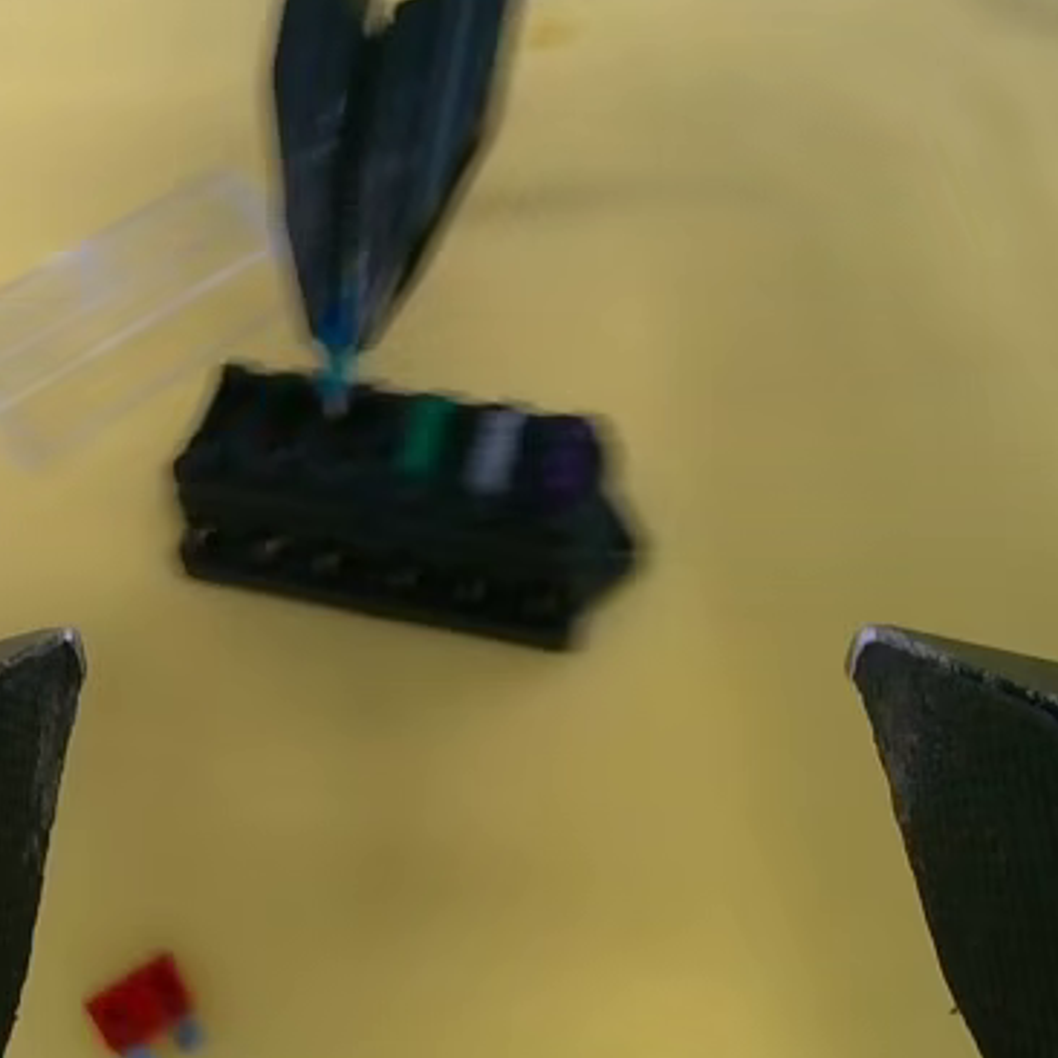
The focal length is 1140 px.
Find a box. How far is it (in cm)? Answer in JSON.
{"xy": [406, 504], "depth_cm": 22.5}
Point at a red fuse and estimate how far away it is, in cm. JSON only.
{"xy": [145, 1007], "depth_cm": 21.4}
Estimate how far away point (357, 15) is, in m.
0.168
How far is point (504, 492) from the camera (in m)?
0.222
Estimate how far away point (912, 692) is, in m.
0.092
